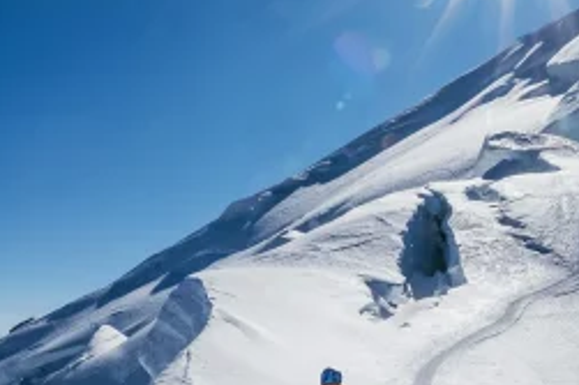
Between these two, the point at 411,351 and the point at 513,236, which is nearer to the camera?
the point at 411,351

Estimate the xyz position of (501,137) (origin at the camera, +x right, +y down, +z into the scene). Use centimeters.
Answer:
(1379, -343, 5322)

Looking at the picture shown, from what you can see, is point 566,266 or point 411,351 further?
point 566,266

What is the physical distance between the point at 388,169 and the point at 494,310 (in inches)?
1915

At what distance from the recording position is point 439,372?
20.5m

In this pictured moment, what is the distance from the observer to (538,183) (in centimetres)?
4254

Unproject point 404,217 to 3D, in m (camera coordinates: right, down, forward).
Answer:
(5.75, 1.42, 39.90)

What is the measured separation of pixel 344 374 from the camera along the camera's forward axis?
19.6m

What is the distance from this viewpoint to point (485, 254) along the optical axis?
33.6m

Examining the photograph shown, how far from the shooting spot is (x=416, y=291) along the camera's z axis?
1249 inches

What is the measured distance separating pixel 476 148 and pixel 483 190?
74.0 ft

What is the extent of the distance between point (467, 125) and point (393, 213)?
42.3 m

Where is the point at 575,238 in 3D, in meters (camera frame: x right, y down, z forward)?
(12.36, 2.18, 35.10)

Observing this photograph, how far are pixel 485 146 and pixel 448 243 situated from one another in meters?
18.2

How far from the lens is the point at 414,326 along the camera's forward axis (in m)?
25.4

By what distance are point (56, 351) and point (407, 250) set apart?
145ft

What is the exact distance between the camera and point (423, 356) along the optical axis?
21927 millimetres

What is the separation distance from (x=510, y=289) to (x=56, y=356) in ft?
156

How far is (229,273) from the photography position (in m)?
30.7

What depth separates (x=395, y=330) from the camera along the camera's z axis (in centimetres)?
2502
